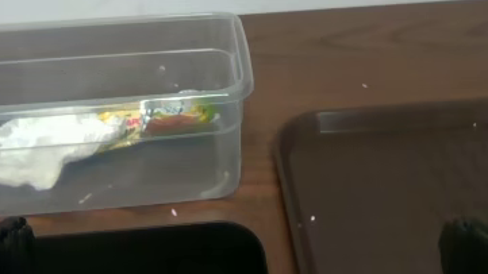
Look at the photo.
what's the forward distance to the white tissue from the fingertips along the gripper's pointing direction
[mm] I'd say 160 millimetres.
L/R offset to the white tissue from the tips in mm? About 140 millimetres left.
